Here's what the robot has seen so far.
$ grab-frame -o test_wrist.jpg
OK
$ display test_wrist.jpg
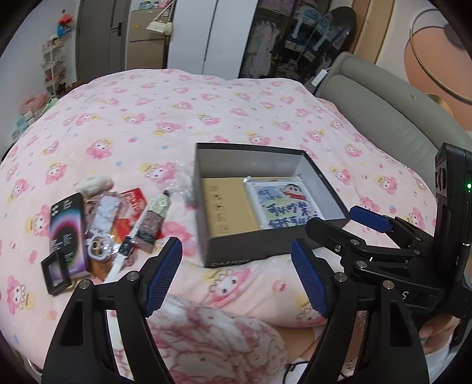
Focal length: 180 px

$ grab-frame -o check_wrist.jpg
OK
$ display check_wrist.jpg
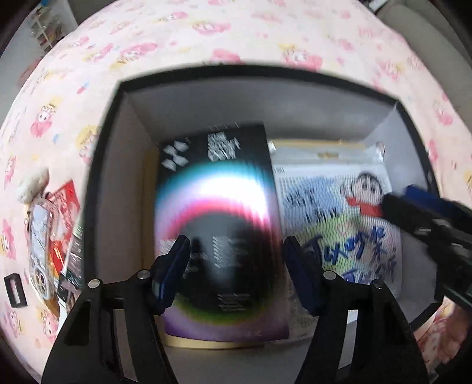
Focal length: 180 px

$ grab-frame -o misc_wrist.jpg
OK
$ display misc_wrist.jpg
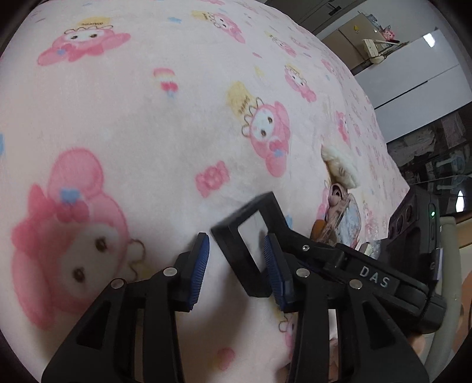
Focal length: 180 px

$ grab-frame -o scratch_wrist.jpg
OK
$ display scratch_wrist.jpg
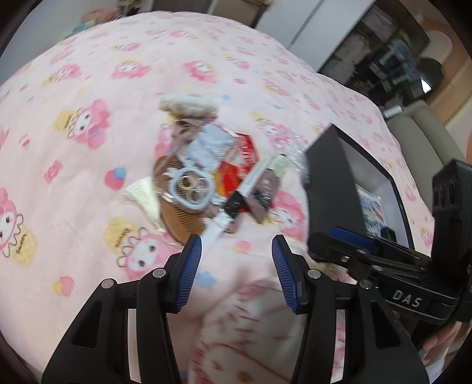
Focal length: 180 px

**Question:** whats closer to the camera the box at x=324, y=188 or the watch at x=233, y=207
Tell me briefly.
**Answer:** Should be the watch.

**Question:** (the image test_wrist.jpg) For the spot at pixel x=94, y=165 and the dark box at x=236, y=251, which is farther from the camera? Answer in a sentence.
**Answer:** The spot at pixel x=94, y=165 is the more distant one.

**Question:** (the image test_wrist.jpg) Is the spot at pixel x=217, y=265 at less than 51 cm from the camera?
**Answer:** Yes.

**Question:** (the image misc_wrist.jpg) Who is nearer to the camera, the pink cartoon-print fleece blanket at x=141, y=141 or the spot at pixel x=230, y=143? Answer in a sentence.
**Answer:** The pink cartoon-print fleece blanket at x=141, y=141 is closer.

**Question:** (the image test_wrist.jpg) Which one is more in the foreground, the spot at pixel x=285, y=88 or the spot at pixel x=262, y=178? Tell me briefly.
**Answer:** Closer: the spot at pixel x=262, y=178

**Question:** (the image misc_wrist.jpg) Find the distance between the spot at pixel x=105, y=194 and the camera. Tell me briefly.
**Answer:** Maybe 7.5 cm.

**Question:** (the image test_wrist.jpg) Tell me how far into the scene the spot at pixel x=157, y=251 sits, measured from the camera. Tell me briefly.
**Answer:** Maybe 30.6 cm.

